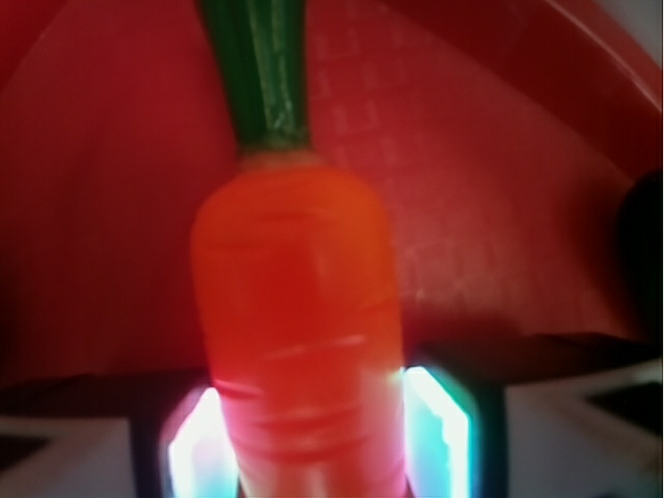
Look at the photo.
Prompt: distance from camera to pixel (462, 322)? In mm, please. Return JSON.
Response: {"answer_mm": 71}

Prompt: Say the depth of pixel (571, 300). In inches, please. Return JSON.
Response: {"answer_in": 3}

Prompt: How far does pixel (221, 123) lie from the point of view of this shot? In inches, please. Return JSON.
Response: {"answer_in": 3}

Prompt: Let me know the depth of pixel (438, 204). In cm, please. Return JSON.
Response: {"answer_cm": 7}

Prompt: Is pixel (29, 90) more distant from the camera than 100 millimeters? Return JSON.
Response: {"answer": false}

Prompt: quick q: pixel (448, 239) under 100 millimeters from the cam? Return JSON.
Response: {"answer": true}

